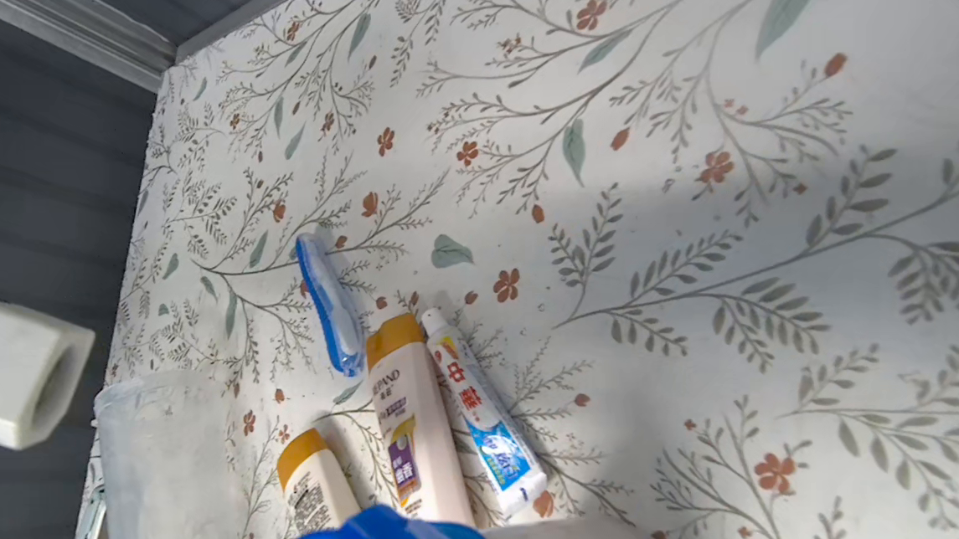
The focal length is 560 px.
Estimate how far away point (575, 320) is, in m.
0.262
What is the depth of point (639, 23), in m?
0.266
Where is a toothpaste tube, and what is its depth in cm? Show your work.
Pixel: (518, 480)
Endpoints: (440, 312), (529, 503)
Size in the image = √((529 - 440)² + (503 - 312)²) = 211 px
Actual size ≈ 10.0 cm
Distance from the camera = focal length · actual size / size in the image = 560 · 10.0 / 211 = 26.5 cm
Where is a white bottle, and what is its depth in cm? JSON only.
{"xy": [407, 400], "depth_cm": 28.4}
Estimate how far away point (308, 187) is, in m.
0.414
